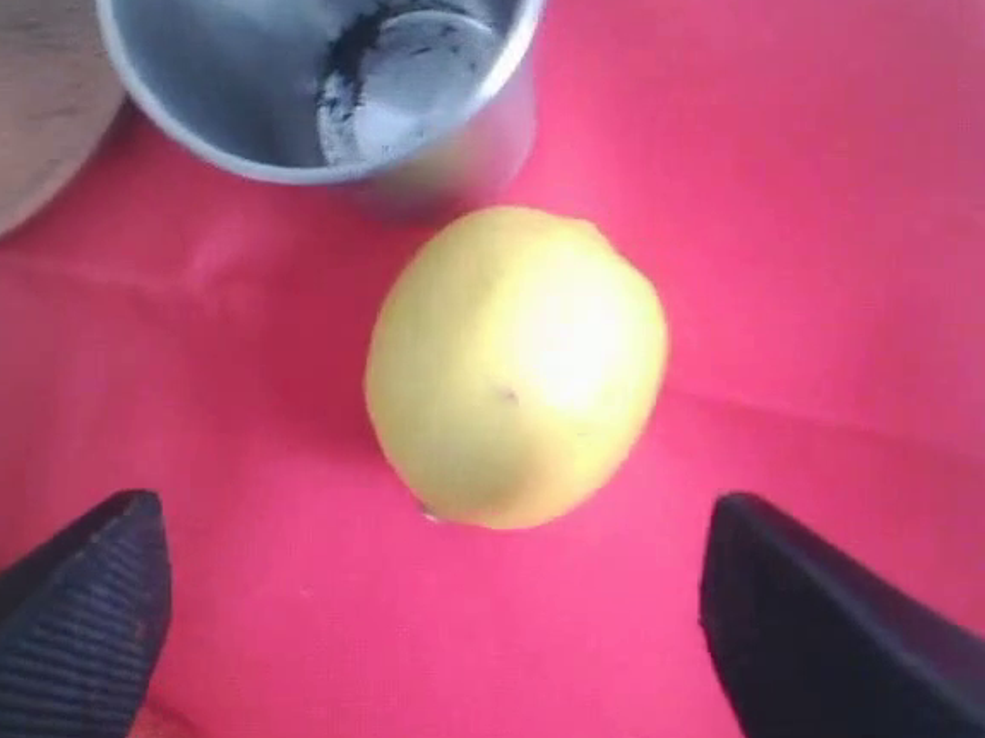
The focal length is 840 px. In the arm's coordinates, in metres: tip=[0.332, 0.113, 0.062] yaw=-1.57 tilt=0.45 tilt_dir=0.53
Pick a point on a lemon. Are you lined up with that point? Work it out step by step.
Lemon: pixel (514, 360)
Spot straight below the gripper: (483, 507)
Error right in the image ≈ 0.006 m
Error up in the image ≈ 0.027 m
Image right, in the arm's axes = (cos(yaw), sin(yaw)) = (cos(-1.57), sin(-1.57)) = (0.001, -1.000)
Image up, in the arm's axes = (-sin(yaw), cos(yaw)) = (1.000, 0.001)
Move = error right * image right + error up * image up = 0.006 * (0.001, -1.000) + 0.027 * (1.000, 0.001) = (0.027, -0.006) m
Target = tip + move = (0.332, 0.113) + (0.027, -0.006) = (0.359, 0.107) m
Distance to move = sqrt(0.027^2 + (-0.006)^2) = 0.028 m
Lined up (within 0.02 m)? 0.028 >= 0.02, so no
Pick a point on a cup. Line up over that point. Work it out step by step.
Cup: pixel (336, 43)
Spot straight below the gripper: (483, 507)
Error right in the image ≈ -0.048 m
Error up in the image ≈ 0.106 m
Image right, in the arm's axes = (cos(yaw), sin(yaw)) = (cos(-1.57), sin(-1.57)) = (0.001, -1.000)
Image up, in the arm's axes = (-sin(yaw), cos(yaw)) = (1.000, 0.001)
Move = error right * image right + error up * image up = -0.048 * (0.001, -1.000) + 0.106 * (1.000, 0.001) = (0.106, 0.048) m
Target = tip + move = (0.332, 0.113) + (0.106, 0.048) = (0.438, 0.161) m
Distance to move = sqrt(0.106^2 + 0.048^2) = 0.116 m
Lined up before moving (within 0.02 m)? 0.116 >= 0.02, so no
